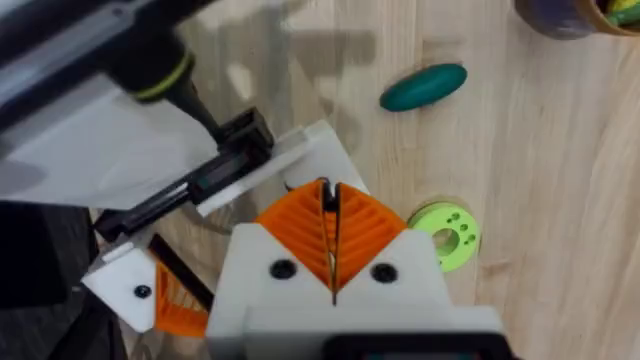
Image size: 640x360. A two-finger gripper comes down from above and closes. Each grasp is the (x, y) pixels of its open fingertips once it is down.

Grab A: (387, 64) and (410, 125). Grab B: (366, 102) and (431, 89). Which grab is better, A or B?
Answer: A

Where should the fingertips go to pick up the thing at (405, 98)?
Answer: [[412, 61], [425, 111]]

